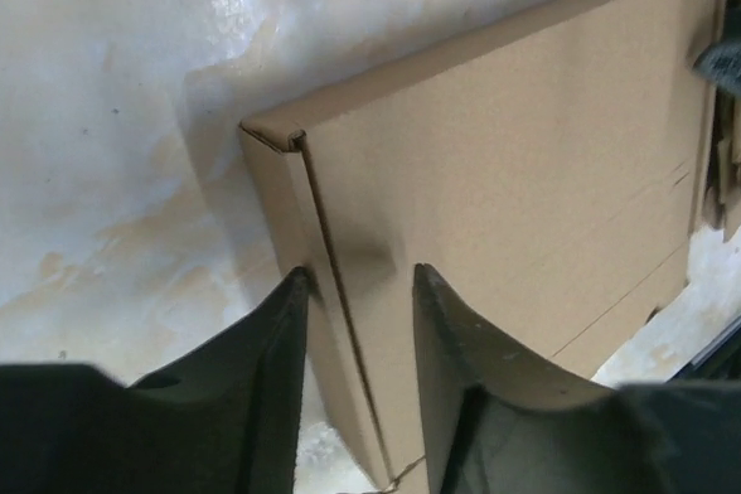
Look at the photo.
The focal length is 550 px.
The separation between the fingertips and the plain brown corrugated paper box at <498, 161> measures 2.3 in.
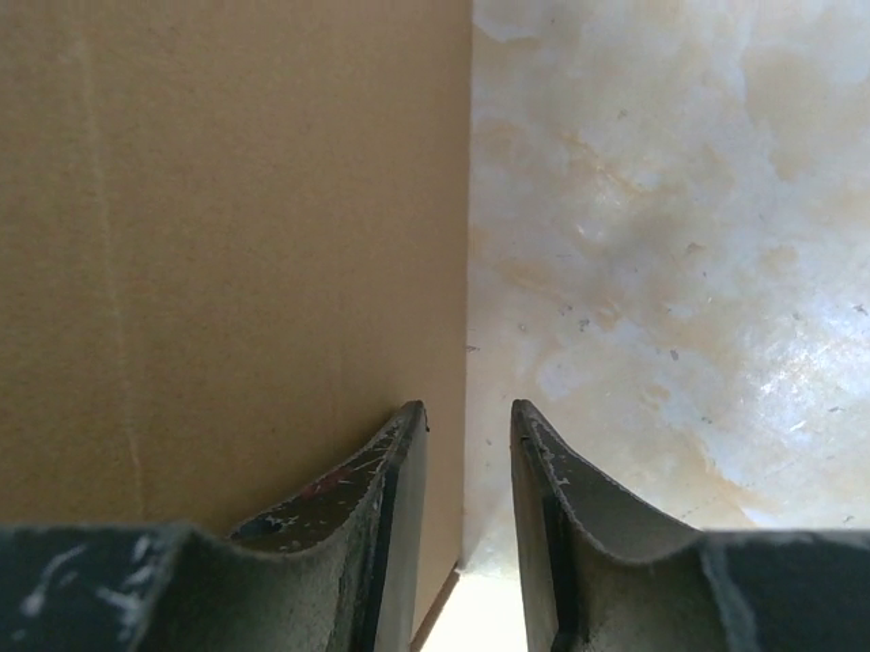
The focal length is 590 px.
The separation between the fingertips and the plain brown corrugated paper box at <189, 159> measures 3.6 in.
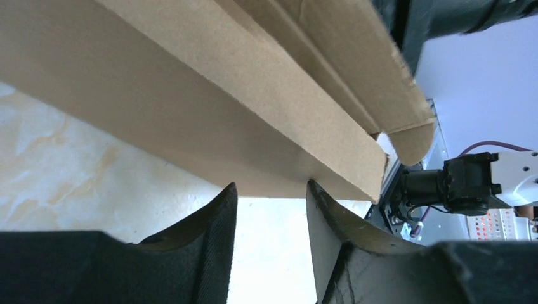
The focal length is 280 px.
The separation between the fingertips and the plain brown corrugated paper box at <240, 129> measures 2.0 in.
